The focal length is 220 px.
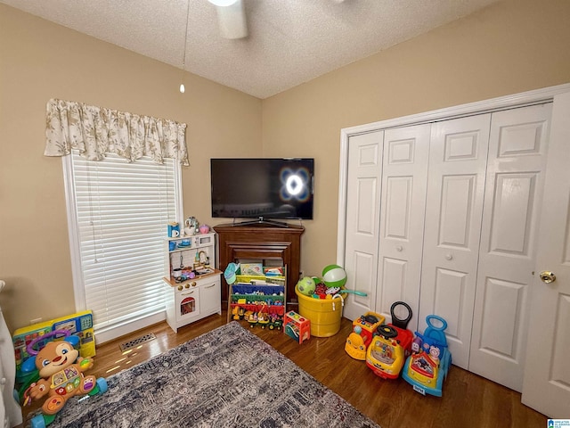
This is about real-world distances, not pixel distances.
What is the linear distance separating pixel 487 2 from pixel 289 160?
1.88m

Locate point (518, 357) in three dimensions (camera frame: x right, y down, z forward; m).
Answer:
(1.67, 1.02, 1.59)

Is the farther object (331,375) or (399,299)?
(399,299)

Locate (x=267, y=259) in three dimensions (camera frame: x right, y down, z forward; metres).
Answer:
(-0.21, 0.54, 2.69)

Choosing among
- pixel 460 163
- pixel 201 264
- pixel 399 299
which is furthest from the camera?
pixel 201 264

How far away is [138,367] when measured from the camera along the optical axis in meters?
1.81

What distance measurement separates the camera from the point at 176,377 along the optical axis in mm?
1725

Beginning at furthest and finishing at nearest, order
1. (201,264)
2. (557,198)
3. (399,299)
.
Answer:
(201,264)
(399,299)
(557,198)

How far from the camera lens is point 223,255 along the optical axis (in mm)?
2588

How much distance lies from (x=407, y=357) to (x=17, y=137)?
3439 mm

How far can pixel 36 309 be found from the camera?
5.79 feet

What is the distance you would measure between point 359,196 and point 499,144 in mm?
1103

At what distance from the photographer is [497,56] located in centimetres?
153

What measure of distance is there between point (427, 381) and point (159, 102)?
332cm

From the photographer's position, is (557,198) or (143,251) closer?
(557,198)

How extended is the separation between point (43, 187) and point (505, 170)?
3.44 m

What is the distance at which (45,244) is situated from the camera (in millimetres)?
1771

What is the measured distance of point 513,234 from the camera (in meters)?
1.56

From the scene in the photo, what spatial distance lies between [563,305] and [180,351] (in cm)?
280

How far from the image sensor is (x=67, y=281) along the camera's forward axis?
1.88 m

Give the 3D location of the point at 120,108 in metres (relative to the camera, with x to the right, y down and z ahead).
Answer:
(-1.51, -0.97, 2.04)

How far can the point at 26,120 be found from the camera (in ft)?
5.40

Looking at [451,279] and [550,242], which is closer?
[550,242]
